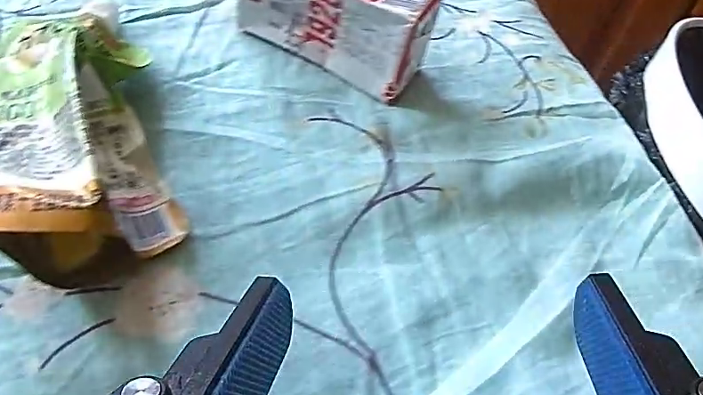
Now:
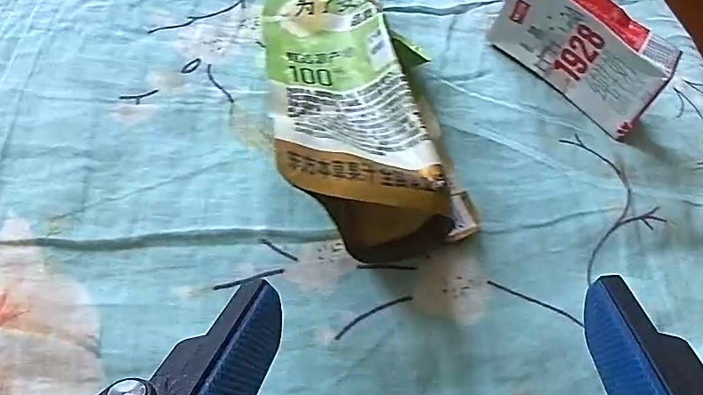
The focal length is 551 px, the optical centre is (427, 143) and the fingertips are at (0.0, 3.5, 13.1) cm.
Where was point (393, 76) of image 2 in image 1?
[71, 94]
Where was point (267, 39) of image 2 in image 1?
out of view
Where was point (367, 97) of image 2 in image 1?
[57, 121]
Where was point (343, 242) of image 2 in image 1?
[34, 272]
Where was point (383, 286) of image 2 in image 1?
[89, 310]
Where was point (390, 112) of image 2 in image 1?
[67, 133]
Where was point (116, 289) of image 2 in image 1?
out of view
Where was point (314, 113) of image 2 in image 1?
[7, 149]
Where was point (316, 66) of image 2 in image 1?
[24, 99]
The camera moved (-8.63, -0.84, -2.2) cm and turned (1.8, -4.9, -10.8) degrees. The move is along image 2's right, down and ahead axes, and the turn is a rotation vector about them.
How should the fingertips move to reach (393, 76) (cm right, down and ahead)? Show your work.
Match in image 1: (71, 94)
Lens distortion: too large to triangulate
Depth by eye ≈ 18.3 cm
Right of the camera = (x - centre x) × depth / focal length = (393 - 427) × 18.3 / 551 = -1.1 cm
Down from the camera = (y - centre y) × depth / focal length = (76 - 143) × 18.3 / 551 = -2.2 cm
From the fingertips = (right, down, depth) - fingertips = (-1.1, -2.2, 18.3) - (0.0, 3.5, 13.1) = (-1.1, -5.7, 5.2) cm
Would the fingertips close on that exact spot? no
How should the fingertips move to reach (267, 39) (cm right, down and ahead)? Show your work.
Match in image 1: out of view, so can't triangulate
Depth by eye ≈ 19.4 cm
Right of the camera ≈ -5.9 cm
Down from the camera ≈ -3.8 cm
From the fingertips = (right, down, depth) - fingertips = (-5.9, -3.8, 19.4) - (0.0, 3.5, 13.1) = (-5.9, -7.3, 6.3) cm
Would the fingertips close on that exact spot? no
